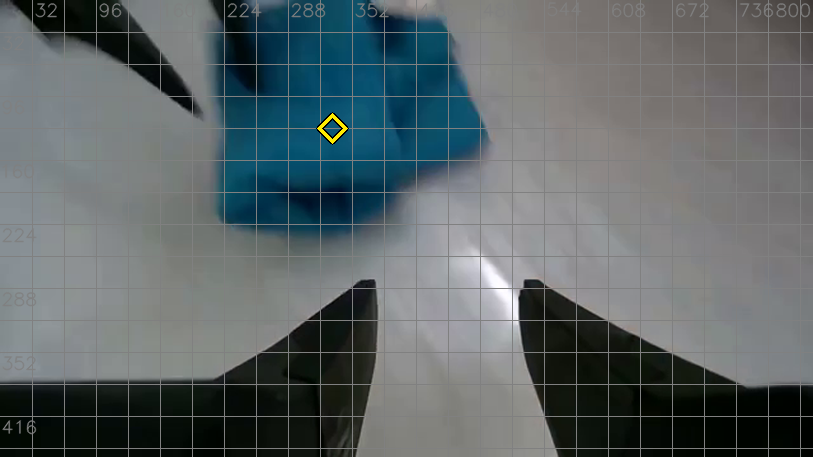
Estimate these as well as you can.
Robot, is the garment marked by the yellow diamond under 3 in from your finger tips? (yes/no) no
